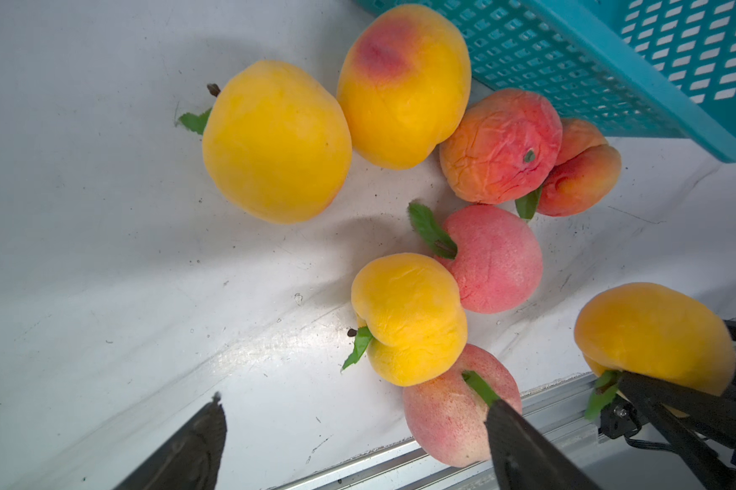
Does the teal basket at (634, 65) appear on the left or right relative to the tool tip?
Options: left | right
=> right
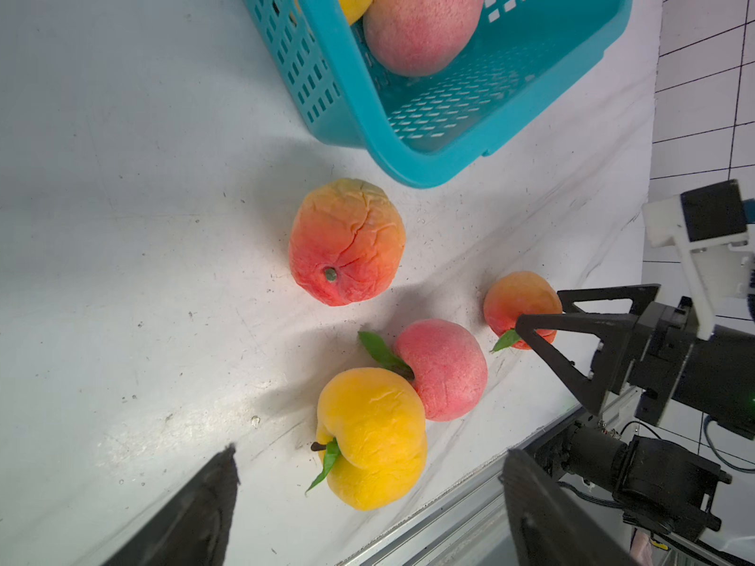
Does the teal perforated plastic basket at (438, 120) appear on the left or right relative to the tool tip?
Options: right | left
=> right
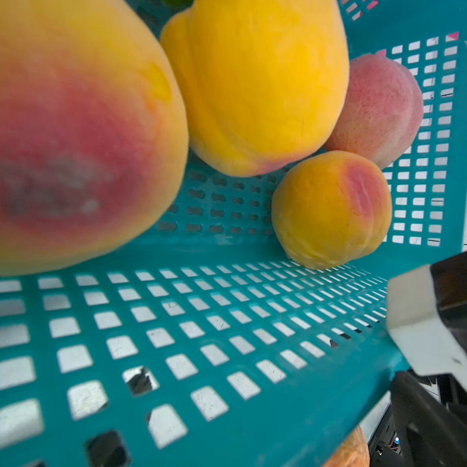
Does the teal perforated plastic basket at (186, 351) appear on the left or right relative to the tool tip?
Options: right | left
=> left
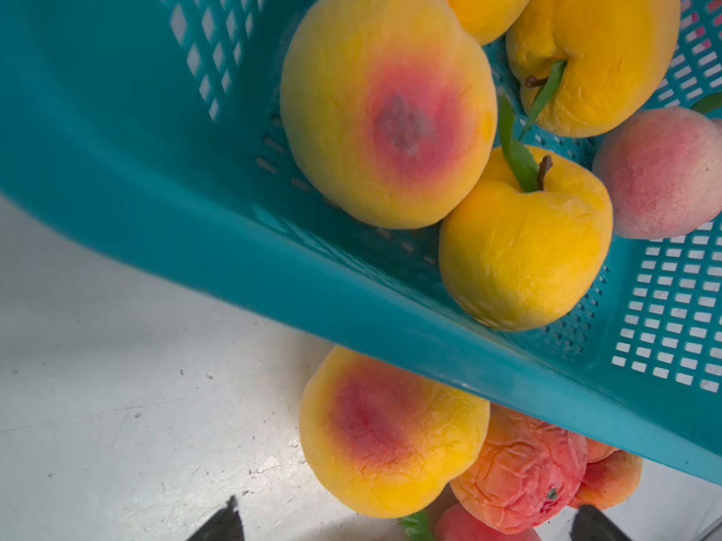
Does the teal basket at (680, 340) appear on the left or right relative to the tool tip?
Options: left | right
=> right
